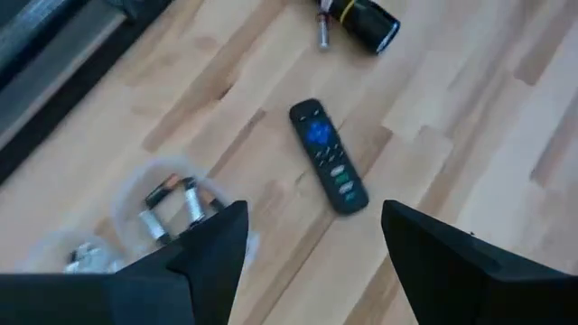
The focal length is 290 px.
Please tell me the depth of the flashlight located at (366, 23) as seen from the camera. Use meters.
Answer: 0.341 meters
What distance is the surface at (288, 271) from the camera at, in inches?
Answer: 12.5 inches
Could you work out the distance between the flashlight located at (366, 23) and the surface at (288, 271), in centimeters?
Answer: 29.7 centimeters
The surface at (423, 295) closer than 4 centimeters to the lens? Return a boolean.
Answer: False
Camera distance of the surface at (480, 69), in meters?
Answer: 0.374 meters
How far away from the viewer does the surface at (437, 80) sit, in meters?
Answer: 0.370 meters
